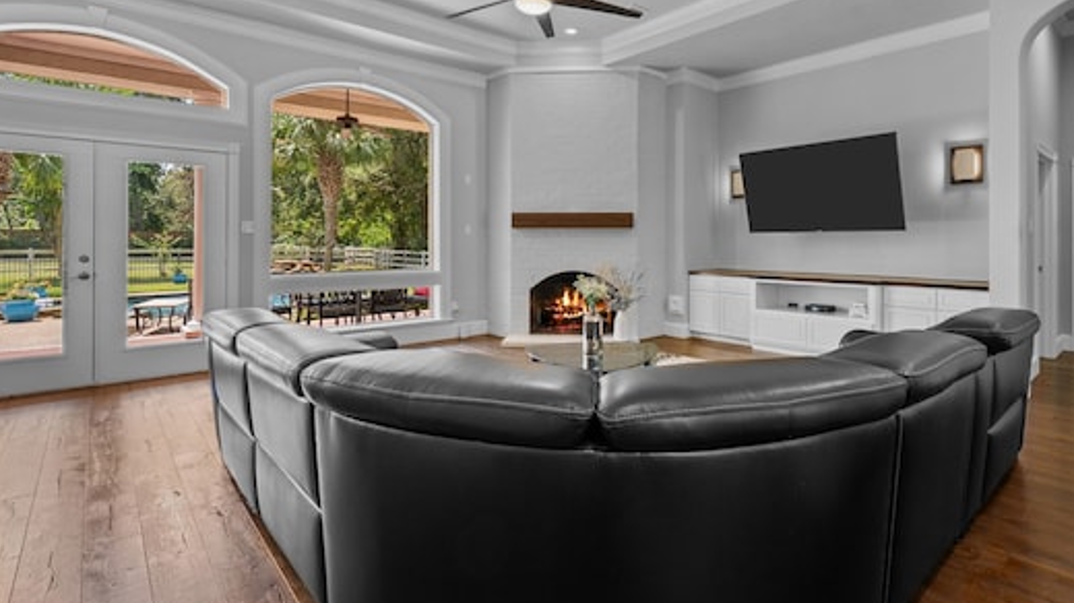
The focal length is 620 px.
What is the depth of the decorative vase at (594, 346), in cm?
393.6
